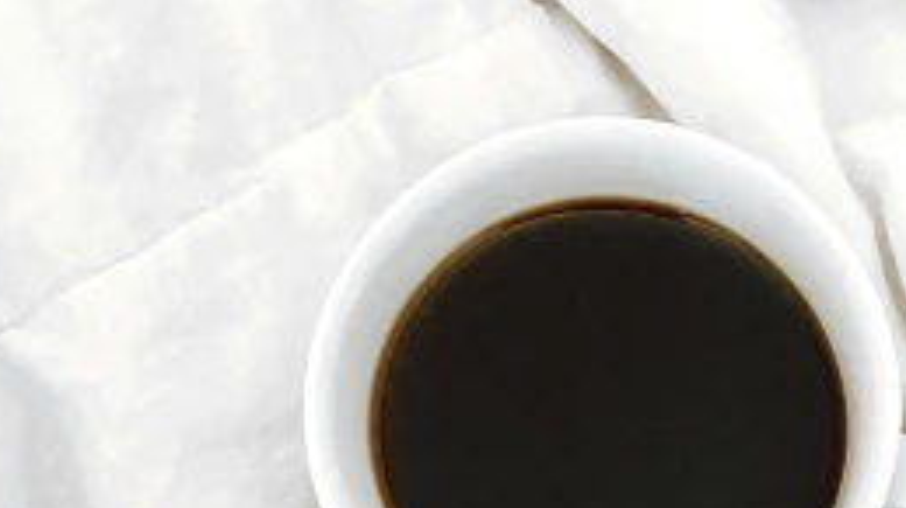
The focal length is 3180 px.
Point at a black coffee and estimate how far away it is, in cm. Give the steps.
Location: (610, 429)
Edges: (376, 397), (841, 460)
Size in pixels = sqrt((841 - 376)**2 + (460 - 397)**2) = 469 px
Actual size ~ 7.7 cm
Distance = focal length * actual size / size in pixels = 3180 * 7.7 / 469 = 52.2 cm
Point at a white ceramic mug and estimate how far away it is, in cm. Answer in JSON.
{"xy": [760, 222], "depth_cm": 51.2}
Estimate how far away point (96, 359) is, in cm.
50.6
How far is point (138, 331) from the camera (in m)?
0.507
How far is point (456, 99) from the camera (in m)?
0.533
